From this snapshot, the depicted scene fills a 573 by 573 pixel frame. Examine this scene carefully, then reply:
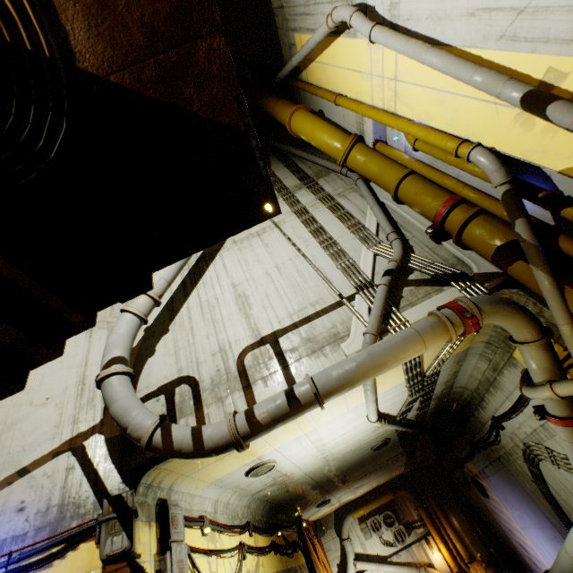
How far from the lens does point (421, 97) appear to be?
5.75 metres

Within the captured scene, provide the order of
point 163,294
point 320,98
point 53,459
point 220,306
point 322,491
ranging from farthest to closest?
point 322,491 > point 320,98 > point 220,306 > point 163,294 > point 53,459

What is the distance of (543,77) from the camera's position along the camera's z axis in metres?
3.76

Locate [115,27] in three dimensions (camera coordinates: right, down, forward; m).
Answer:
(-1.39, -2.10, 2.32)

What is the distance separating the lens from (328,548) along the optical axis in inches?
682

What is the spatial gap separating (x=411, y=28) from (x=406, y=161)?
2592mm

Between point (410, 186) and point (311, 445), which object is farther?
point (311, 445)

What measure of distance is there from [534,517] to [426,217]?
10249 millimetres

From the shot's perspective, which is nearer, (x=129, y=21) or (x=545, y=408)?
(x=129, y=21)

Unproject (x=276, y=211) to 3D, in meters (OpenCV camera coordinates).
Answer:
(-0.14, -1.03, 3.96)

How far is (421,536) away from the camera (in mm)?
16609

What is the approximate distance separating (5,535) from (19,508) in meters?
0.34

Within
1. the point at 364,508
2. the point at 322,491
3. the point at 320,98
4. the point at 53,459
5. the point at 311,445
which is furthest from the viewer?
the point at 364,508

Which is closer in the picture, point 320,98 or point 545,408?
point 545,408

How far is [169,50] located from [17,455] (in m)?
6.71

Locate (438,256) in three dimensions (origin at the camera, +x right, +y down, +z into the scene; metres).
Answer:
(3.49, -0.69, 6.59)

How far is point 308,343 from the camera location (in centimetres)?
601

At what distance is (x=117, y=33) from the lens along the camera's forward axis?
235cm

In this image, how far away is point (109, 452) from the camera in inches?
215

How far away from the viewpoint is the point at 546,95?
3455mm

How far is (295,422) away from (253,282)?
3.54 m

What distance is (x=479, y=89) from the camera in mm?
4062

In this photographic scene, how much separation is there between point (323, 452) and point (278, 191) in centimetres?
869
